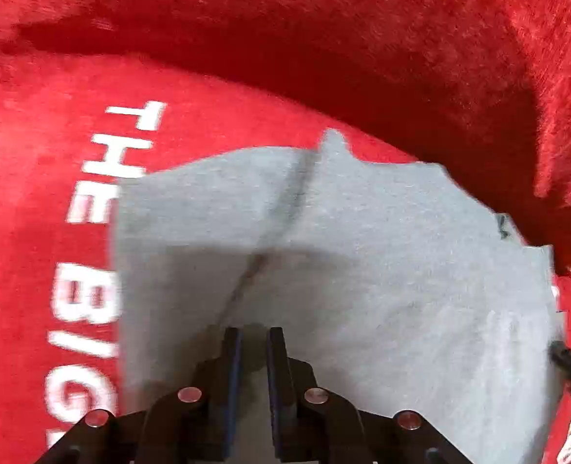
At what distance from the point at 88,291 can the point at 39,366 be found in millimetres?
43

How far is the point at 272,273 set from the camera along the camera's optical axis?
0.417ft

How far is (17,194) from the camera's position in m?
0.10

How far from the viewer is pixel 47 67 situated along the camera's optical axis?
0.399 ft

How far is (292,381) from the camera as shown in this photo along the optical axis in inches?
3.24

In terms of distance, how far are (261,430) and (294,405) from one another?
48 millimetres

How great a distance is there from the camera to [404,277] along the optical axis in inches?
5.95

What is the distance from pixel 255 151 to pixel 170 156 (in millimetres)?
42

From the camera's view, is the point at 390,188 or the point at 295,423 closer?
the point at 295,423

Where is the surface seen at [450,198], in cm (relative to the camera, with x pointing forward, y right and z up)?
(18.9, 11.7, 2.5)

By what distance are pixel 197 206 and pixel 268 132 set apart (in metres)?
0.06

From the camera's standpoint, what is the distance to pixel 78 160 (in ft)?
0.38

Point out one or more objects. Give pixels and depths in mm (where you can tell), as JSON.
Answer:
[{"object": "red cushion", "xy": [300, 25]}, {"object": "small grey knit garment", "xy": [373, 268], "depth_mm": 146}]

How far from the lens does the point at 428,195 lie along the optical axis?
179 mm

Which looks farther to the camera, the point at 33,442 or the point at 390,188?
the point at 390,188

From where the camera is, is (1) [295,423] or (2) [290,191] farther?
(2) [290,191]

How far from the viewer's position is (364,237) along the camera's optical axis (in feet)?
0.49

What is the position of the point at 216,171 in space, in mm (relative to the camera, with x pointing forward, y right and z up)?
(139, -32, 29)
